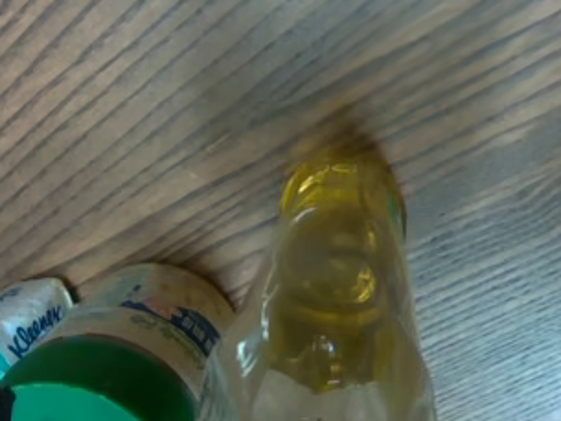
Prompt: How far is the point at [411, 142] from the point at [127, 149]? Use metres. A rough figure will do.
Response: 0.11

Prompt: How far is the point at [230, 2] away from the point at [482, 247]? Use metres. A rough figure will do.
Response: 0.13

Prompt: What's the distance from my viewpoint to the point at [372, 170]? Use metres. A rough figure will do.
Response: 0.21

Prompt: How far does the point at [127, 149] lie from the point of view of this shot? Use metres. A rough figure will do.
Response: 0.23

Prompt: How far is it from the point at [372, 170] over to the point at [504, 50]? Use metres. A rough figure will do.
Response: 0.06

Prompt: Say the depth of the point at [558, 166]. Use metres. A rough figure will do.
Response: 0.21

Prompt: Would you say the point at [411, 142] lies more than 0.09 m from where the camera is?
Response: Yes

Prompt: Say the depth of the point at [482, 247]. Use metres. A rough figure will do.
Response: 0.22

